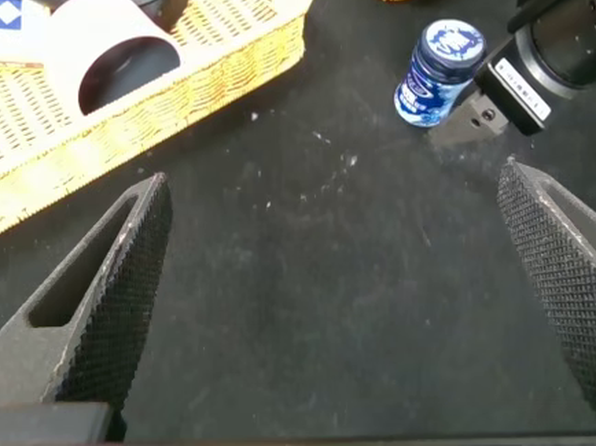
- Estimate the camera's range to the can lid @ <452, 40>. Report lengths in cm. Format: JSON
- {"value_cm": 31.2}
- Is the can lid @ <452, 40> small enough across to fit a 7 cm opening? Format: JSON
- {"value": true}
